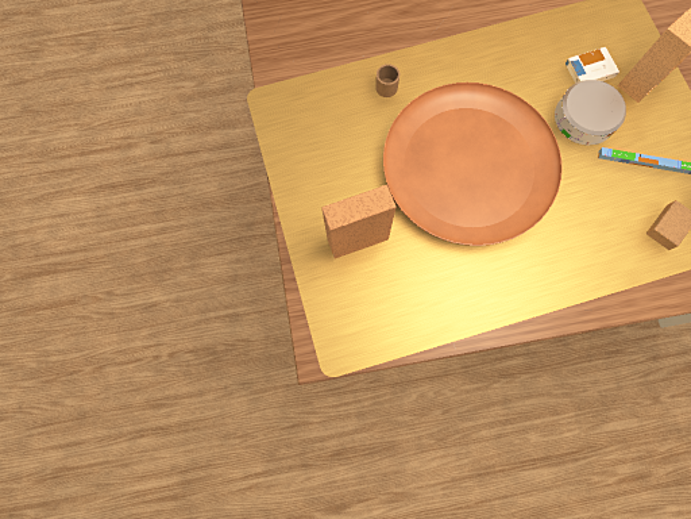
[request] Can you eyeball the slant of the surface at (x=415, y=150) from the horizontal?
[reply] 0°
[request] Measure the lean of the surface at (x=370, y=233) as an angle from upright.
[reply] 0°
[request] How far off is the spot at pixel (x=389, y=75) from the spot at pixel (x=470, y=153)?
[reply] 16.3 cm
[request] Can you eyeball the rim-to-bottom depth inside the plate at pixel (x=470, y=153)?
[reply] 1.7 cm
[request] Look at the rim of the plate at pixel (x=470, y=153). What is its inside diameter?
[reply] 23.6 cm
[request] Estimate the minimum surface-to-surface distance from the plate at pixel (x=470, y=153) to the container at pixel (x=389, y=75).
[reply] 3.1 cm
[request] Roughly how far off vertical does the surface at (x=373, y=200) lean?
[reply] 90°
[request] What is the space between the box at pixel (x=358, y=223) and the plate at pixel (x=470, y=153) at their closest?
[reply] 2.7 cm
